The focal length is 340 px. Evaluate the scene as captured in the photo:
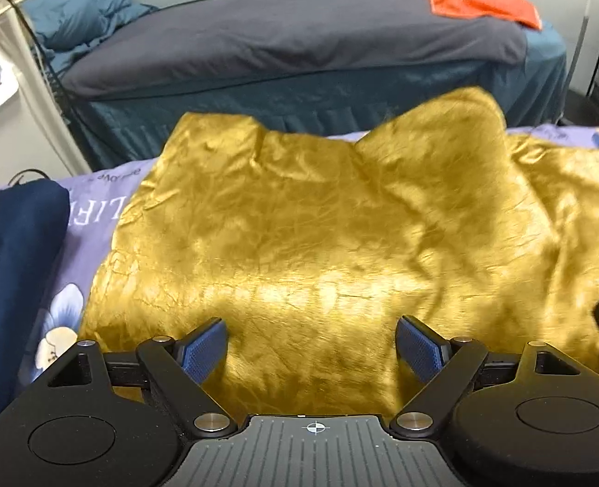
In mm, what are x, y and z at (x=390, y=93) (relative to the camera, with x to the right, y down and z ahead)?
(200, -331, 692)

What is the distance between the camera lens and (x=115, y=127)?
3.025 feet

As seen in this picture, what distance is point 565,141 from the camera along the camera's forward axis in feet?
1.185

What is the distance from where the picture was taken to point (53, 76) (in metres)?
0.787

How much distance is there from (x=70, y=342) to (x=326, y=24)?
0.768 meters

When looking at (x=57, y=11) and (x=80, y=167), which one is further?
(x=57, y=11)

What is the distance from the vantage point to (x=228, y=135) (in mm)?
251

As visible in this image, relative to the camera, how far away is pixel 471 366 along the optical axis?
0.266 feet

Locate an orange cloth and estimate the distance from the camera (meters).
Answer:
(480, 3), 0.568 meters

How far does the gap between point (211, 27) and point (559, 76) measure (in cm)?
94.7

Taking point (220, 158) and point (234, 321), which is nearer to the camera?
point (234, 321)

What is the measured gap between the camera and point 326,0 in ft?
2.672

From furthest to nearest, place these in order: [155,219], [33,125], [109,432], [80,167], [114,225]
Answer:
[80,167]
[33,125]
[114,225]
[155,219]
[109,432]

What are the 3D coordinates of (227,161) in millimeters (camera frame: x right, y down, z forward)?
(-51, -58, 236)

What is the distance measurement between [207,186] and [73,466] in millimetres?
195

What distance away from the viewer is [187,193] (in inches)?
8.41

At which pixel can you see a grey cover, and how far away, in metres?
(299, 36), 0.665 metres

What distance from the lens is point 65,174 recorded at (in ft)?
2.056

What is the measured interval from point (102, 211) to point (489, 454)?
42.3cm

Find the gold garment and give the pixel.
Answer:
(346, 248)
